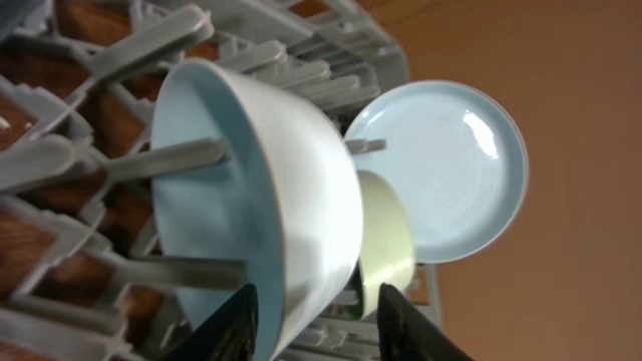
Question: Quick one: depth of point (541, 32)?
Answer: I'd say 42.7 cm.

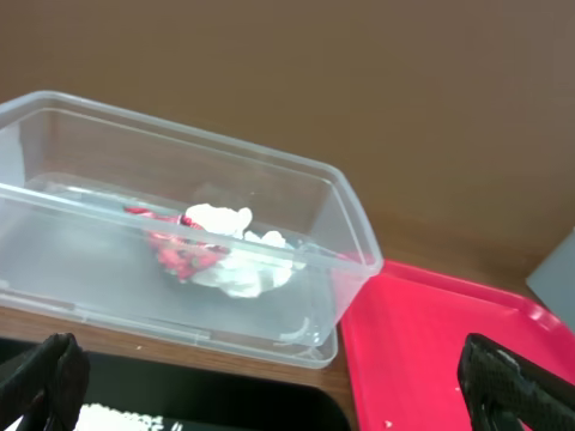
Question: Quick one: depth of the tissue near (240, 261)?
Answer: I'd say 25.8 cm.

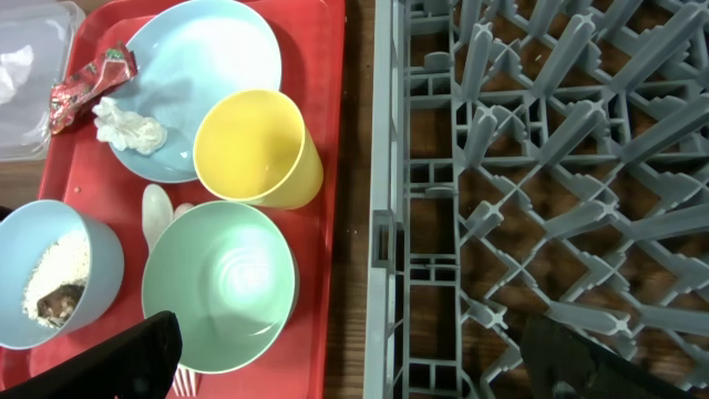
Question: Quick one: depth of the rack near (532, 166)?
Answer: I'd say 26.4 cm.

